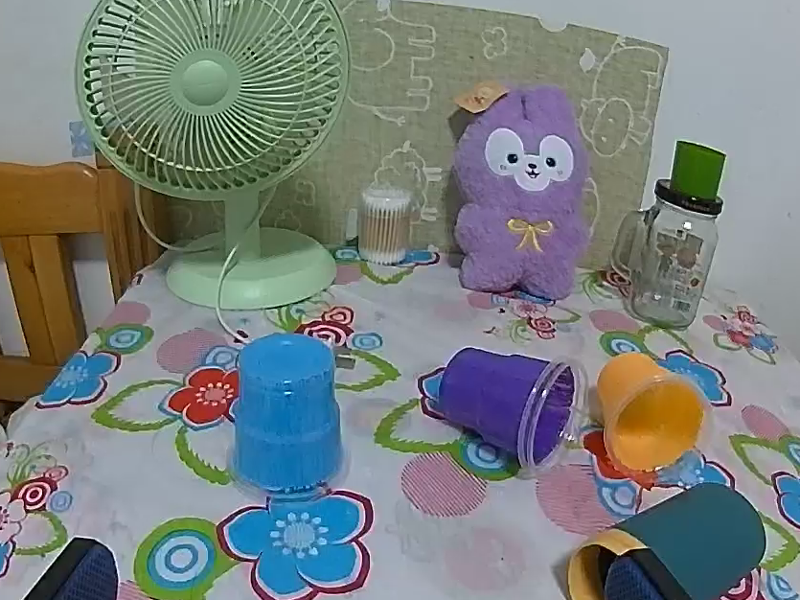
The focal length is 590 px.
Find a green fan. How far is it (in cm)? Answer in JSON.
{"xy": [210, 75], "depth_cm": 38.1}
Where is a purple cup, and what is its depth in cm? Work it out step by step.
Position in the image: (514, 400)
Edge pixels: (496, 446), (514, 354)
Apparent span = sqrt((514 - 496)^2 + (446 - 354)^2) = 94 px
Real span: about 5.9 cm
Depth = focal length * real span / apparent span = 590 * 5.9 / 94 = 37.0 cm
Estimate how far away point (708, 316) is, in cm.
58.4
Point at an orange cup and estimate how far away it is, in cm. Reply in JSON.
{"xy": [651, 408], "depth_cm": 37.9}
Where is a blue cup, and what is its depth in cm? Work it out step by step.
Position in the image: (285, 408)
Edge pixels: (283, 333), (289, 490)
Apparent span = sqrt((289 - 283)^2 + (490 - 333)^2) = 157 px
Real span: about 9.1 cm
Depth = focal length * real span / apparent span = 590 * 9.1 / 157 = 34.2 cm
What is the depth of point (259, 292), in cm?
54.2
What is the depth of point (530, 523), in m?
0.332
